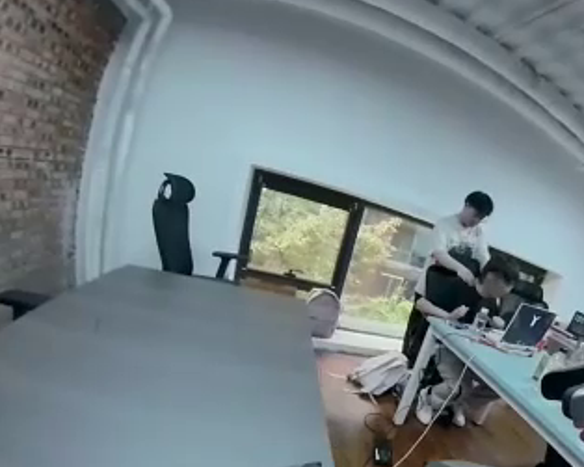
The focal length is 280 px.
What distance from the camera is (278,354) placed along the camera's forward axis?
0.70 meters

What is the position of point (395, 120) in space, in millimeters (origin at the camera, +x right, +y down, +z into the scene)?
(785, -966, 2245)

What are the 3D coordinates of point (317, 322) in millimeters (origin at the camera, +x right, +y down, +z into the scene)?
(194, 750, 2322)

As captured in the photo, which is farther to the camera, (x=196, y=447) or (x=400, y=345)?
(x=400, y=345)

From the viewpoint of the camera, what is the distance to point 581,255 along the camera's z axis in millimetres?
2424

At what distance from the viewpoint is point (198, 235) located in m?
2.25

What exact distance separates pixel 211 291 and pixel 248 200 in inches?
55.45

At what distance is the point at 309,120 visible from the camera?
2.23m

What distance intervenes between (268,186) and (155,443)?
224.5 centimetres

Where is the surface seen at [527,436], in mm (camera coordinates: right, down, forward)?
(1799, 1513, 1278)

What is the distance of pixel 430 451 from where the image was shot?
1160 millimetres

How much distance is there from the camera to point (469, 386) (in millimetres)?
1290

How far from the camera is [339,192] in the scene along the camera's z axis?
251.3 cm

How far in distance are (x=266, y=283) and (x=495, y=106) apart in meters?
2.69

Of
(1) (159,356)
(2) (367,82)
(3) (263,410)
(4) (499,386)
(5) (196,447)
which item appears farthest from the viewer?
(2) (367,82)

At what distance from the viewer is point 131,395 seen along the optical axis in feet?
1.48

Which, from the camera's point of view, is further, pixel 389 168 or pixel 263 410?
pixel 389 168

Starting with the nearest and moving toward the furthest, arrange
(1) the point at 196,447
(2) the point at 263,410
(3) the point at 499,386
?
1. (1) the point at 196,447
2. (2) the point at 263,410
3. (3) the point at 499,386

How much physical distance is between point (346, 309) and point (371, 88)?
1.95 m

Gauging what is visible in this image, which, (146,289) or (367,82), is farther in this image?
(367,82)

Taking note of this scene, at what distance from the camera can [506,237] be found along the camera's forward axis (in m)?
2.38

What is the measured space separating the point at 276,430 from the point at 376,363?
1.74m

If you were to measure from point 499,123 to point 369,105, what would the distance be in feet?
4.26
